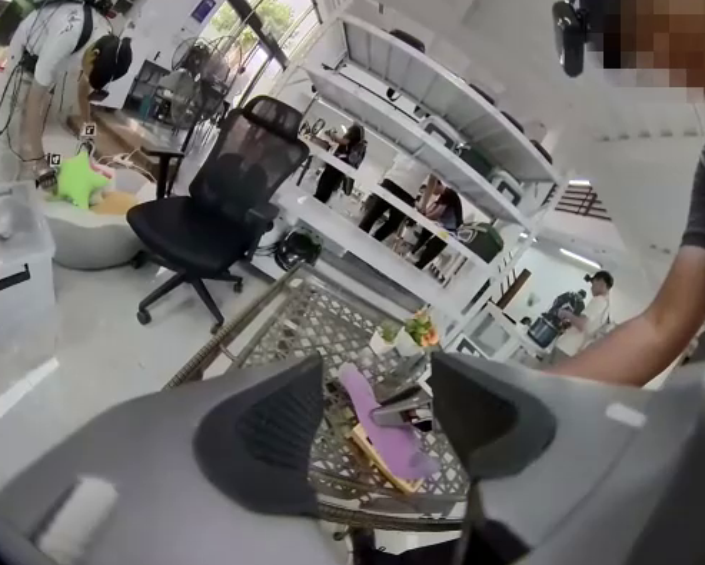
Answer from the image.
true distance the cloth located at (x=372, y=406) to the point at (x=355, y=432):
5.3 centimetres
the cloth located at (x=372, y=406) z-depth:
35.1 centimetres
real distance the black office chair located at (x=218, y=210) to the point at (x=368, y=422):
119.6 centimetres
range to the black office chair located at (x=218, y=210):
103.5 centimetres
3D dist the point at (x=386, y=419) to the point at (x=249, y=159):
124.7 centimetres
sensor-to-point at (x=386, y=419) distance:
31.4 centimetres
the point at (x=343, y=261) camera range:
203.8 centimetres
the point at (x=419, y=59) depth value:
80.6 centimetres
